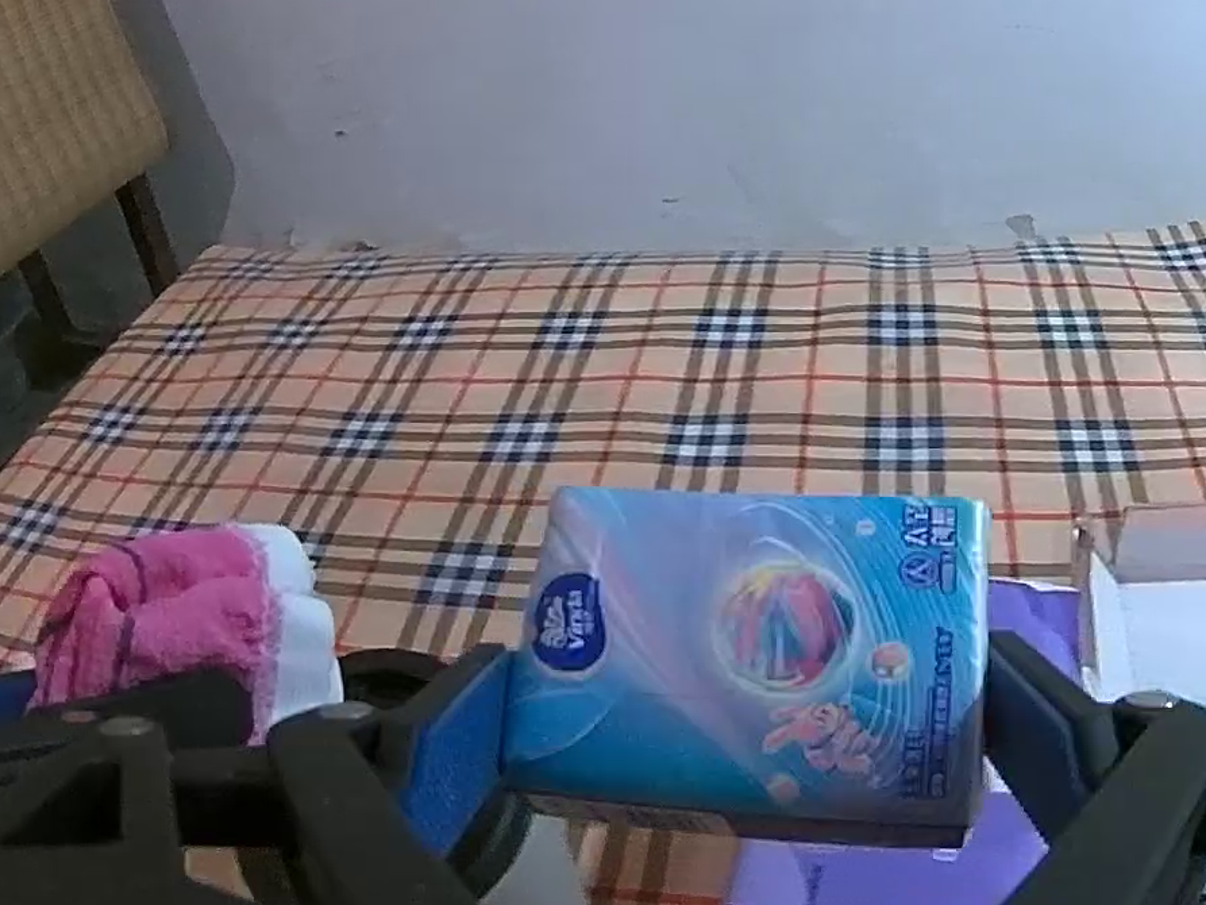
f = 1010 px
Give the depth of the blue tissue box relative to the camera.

Around 12.7cm.

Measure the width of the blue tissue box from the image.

Around 6.2cm.

